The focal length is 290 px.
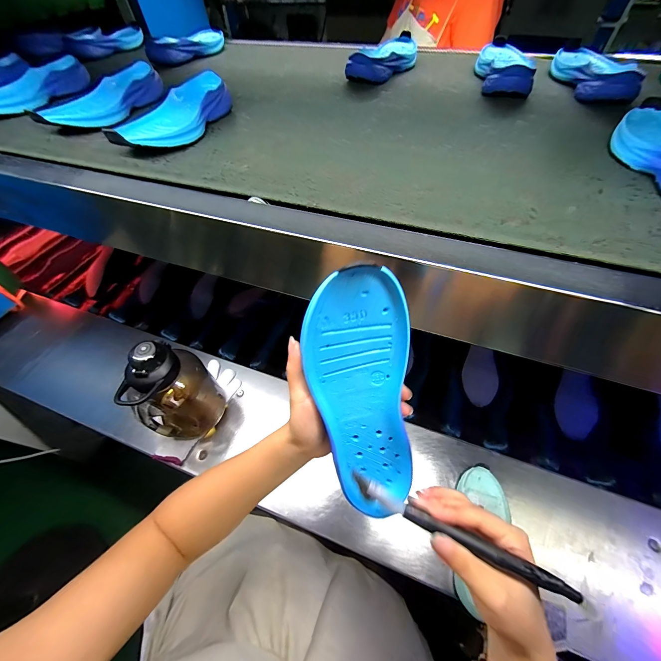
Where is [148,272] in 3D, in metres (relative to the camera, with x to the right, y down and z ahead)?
(-0.525, -0.166, 0.825)

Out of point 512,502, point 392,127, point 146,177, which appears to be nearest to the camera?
point 146,177

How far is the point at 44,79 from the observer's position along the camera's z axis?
0.53 meters

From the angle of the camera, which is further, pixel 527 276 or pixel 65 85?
pixel 65 85

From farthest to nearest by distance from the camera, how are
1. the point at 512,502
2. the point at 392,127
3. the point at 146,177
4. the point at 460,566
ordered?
the point at 512,502 > the point at 392,127 > the point at 146,177 > the point at 460,566

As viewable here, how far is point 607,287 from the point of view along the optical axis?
0.745ft

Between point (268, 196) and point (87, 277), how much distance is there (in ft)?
2.68

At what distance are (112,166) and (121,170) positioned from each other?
23 millimetres

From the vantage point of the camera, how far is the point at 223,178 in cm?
36.8

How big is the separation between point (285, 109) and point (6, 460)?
1144 mm

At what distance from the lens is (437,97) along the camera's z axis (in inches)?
20.00

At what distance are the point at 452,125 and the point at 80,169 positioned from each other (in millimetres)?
531

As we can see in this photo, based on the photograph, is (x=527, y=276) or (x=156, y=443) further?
(x=156, y=443)

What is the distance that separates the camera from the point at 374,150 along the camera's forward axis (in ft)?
1.29

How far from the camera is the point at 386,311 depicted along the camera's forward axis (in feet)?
0.79

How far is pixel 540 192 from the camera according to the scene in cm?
32.0

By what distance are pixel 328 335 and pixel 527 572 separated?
229 mm

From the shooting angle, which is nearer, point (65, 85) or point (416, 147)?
point (416, 147)

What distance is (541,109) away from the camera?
1.545 ft

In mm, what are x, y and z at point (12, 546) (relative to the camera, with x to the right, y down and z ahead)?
(-1048, 711, 942)

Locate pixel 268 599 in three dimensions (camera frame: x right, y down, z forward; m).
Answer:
(-0.076, 0.330, 0.351)

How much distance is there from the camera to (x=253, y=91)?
1.827ft

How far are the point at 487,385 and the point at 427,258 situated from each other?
0.49 metres
